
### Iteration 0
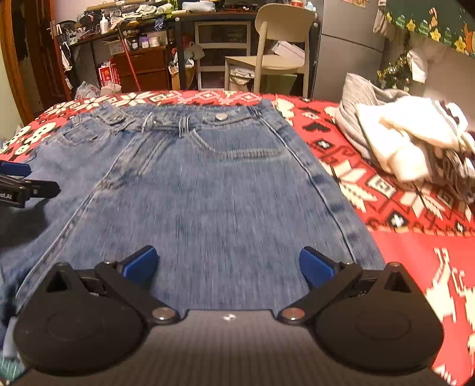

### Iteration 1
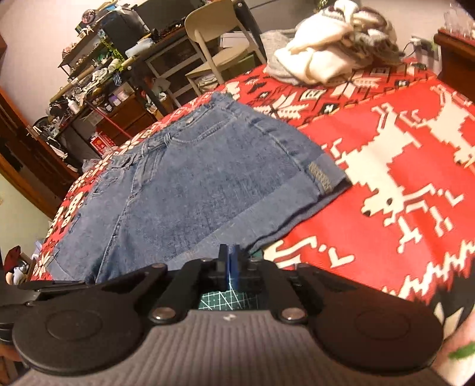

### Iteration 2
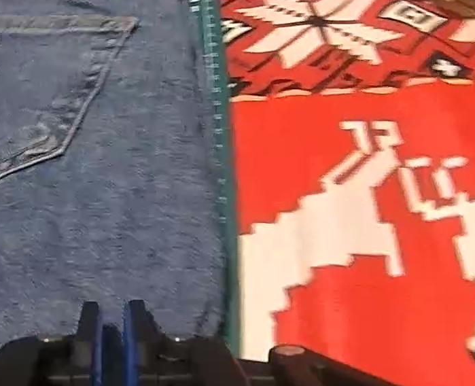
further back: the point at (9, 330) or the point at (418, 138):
the point at (418, 138)
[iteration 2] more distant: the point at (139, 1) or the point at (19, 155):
the point at (139, 1)
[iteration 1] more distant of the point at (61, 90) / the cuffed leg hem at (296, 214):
the point at (61, 90)
